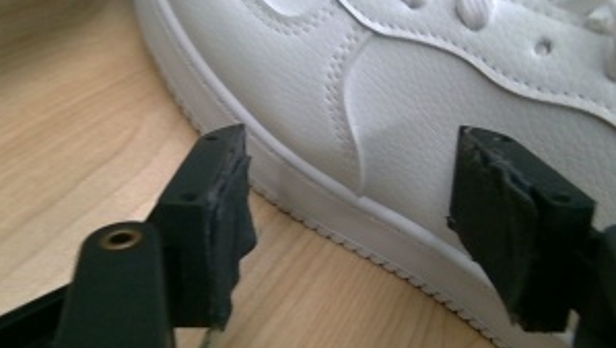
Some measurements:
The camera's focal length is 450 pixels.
Question: which one is more distant point [23, 246] or point [524, 291]
Answer: point [23, 246]

Question: which one is more distant point [248, 283] or point [495, 40]
Answer: point [248, 283]

Question: which one is more distant point [584, 219] or point [270, 221]
Answer: point [270, 221]

Question: I need the actual distance from point [524, 291] to point [516, 1], not the on-screen one. [mm] Number only.
Answer: 67

Question: In this picture, how far from the camera is point [516, 1], in mm? Number only.
Answer: 102

